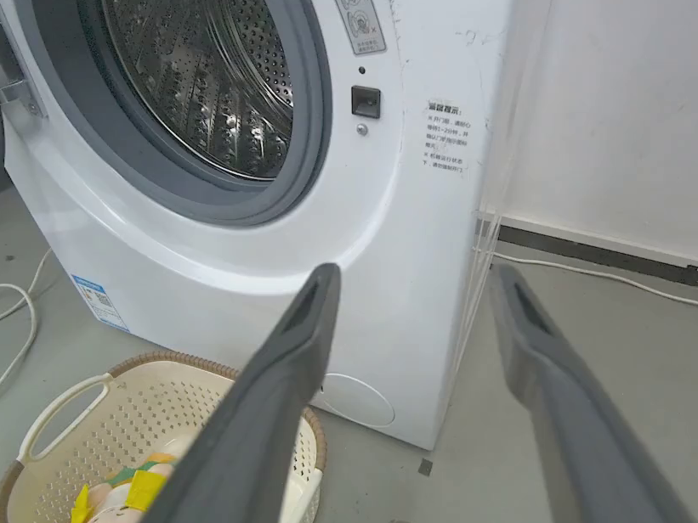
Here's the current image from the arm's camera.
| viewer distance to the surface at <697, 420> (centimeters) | 58.0 |
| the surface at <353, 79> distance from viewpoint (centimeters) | 30.8 |
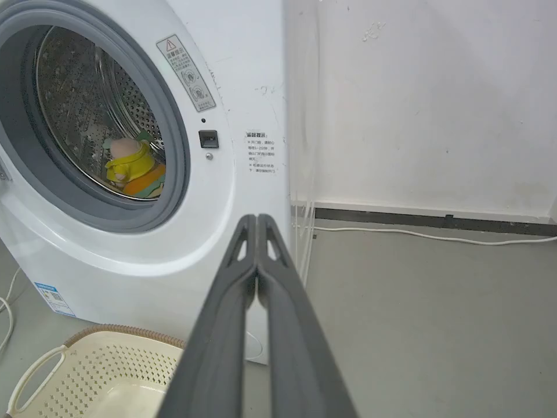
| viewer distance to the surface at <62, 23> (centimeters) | 28.8 |
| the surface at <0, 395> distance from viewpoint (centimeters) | 52.9 |
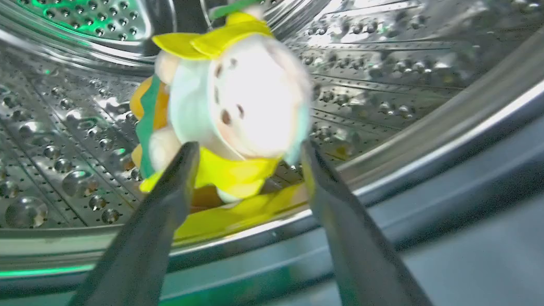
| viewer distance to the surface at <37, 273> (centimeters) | 9.7 |
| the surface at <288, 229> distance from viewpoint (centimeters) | 13.2 |
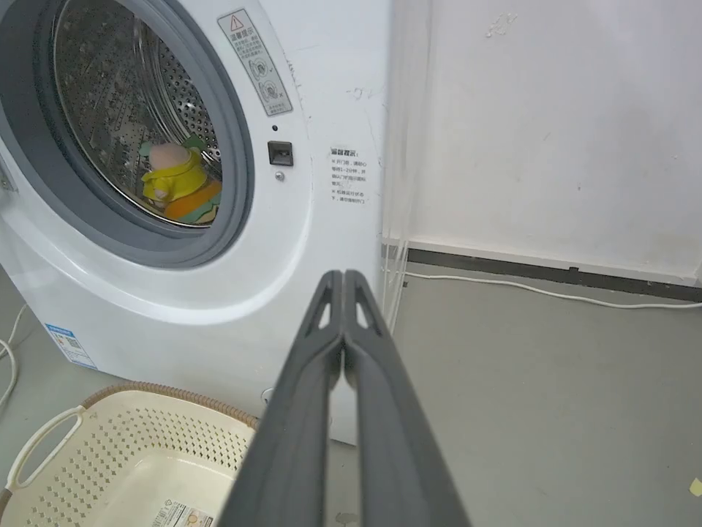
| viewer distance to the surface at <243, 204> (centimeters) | 36.9 |
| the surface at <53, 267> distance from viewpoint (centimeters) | 50.0 |
